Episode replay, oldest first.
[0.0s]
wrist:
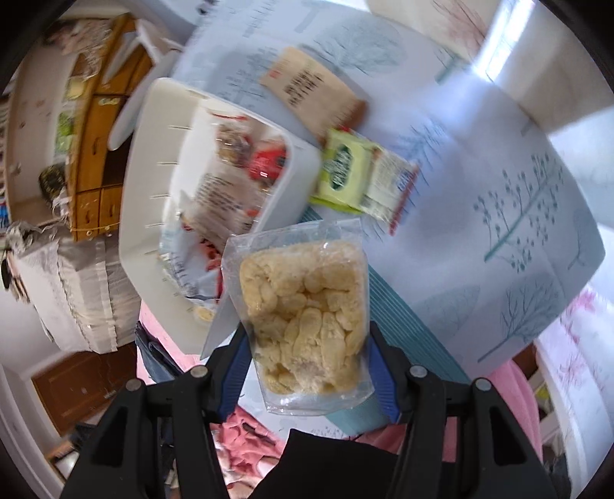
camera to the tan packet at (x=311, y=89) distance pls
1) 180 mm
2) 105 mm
1
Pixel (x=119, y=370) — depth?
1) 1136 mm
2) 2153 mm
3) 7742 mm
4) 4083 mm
2
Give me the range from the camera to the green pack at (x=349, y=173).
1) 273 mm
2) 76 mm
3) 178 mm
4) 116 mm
3
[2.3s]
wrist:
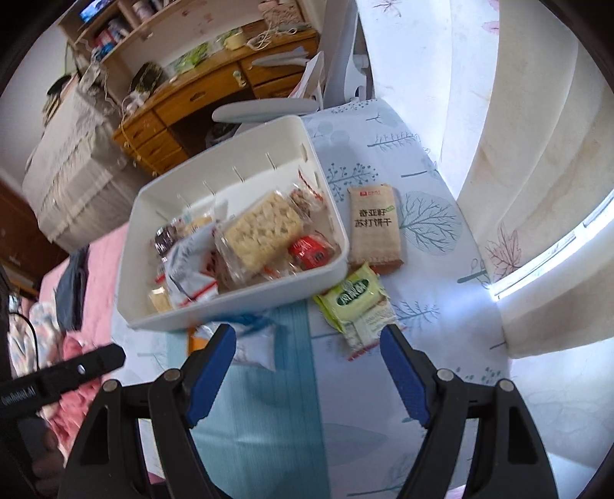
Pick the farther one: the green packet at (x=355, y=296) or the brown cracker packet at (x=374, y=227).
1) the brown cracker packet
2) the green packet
1
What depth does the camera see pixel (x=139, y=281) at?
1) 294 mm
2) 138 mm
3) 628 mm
1
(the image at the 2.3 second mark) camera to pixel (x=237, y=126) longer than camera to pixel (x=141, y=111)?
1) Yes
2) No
1
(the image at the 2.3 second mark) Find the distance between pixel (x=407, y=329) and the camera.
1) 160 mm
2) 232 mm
2
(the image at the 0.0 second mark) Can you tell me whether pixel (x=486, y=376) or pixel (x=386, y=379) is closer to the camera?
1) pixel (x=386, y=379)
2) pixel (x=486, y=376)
1
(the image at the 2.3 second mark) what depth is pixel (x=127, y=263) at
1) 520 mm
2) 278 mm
2
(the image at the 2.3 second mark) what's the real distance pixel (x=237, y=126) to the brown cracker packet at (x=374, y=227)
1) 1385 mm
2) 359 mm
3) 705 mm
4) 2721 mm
1
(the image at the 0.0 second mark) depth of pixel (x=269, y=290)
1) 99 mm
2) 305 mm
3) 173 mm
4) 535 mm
1
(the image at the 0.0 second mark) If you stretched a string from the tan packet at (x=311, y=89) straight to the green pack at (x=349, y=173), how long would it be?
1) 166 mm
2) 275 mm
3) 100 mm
3
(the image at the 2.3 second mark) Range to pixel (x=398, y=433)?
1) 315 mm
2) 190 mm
2
